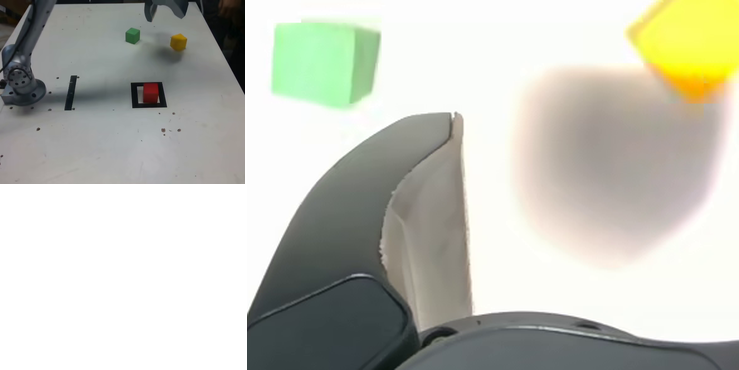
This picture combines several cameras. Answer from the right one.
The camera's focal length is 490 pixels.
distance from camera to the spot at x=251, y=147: 28 centimetres.
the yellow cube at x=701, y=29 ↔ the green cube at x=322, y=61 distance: 17 centimetres.
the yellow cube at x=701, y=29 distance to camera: 21 centimetres.
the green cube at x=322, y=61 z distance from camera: 22 centimetres.
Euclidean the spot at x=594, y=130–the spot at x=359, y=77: 12 centimetres.
